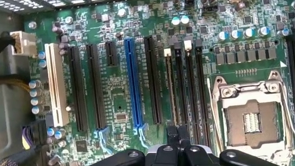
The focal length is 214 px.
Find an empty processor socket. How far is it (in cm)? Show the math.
Location: (252, 121)
Endpoints: (216, 125), (290, 117)
Size in pixels = √((290 - 216)² + (125 - 117)²) = 74 px
Actual size ≈ 7.4 cm
Distance from the camera = focal length · actual size / size in pixels = 214 · 7.4 / 74 = 21.4 cm
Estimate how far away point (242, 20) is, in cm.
21.7
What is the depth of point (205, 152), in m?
0.11
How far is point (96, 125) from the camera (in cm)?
22.1
